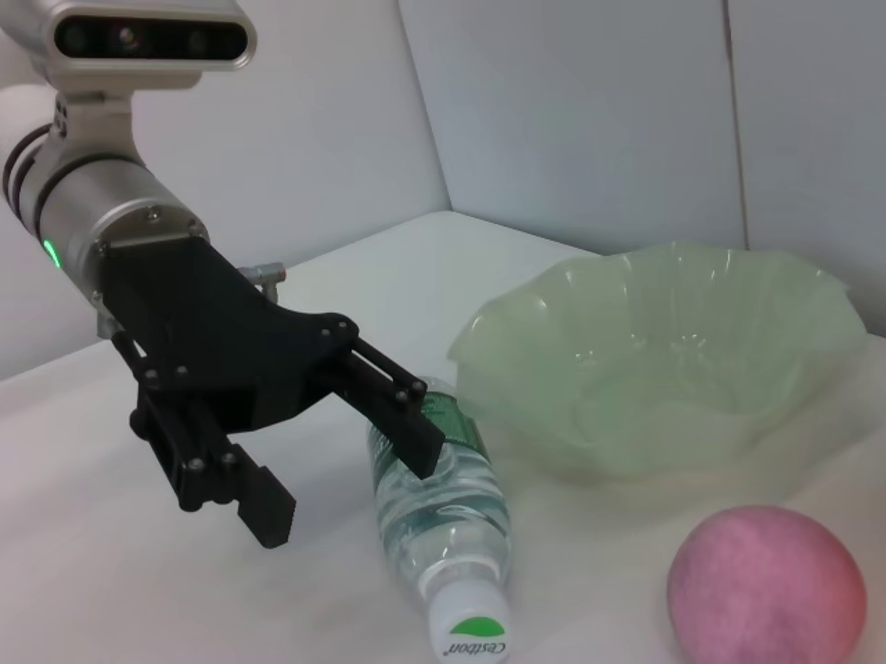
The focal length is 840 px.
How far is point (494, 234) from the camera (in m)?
0.822
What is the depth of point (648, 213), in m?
0.662
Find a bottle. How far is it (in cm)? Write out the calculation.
Location: (445, 524)
Edges: (382, 547), (504, 506)
Size in pixels = √((504 - 382)² + (547 - 506)²) = 129 px
Actual size ≈ 5.7 cm
Distance = focal length × actual size / size in pixels = 840 × 5.7 / 129 = 37.1 cm
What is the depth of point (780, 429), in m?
0.445
